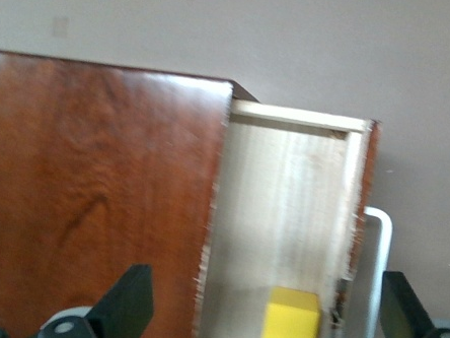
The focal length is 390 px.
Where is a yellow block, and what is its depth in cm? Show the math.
Position in the image: (291, 330)
Edges: (265, 320), (317, 329)
Size in pixels = √((317 - 265)² + (329 - 320)²) = 53 px
True size ≈ 4.6 cm
Distance = focal length · true size / size in pixels = 390 · 4.6 / 53 = 33.8 cm
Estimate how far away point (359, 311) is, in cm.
52.3
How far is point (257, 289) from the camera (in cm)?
38.9
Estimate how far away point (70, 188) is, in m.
0.345
